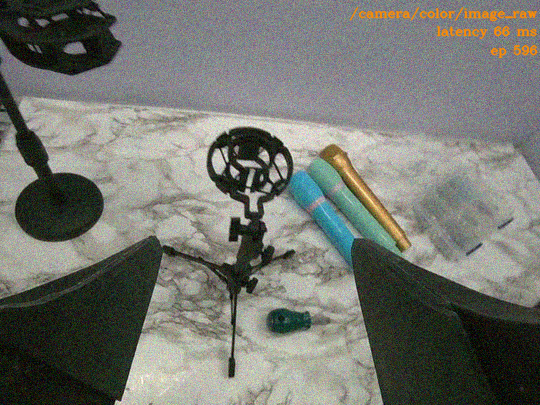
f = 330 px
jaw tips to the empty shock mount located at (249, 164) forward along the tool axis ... 7.5 inches
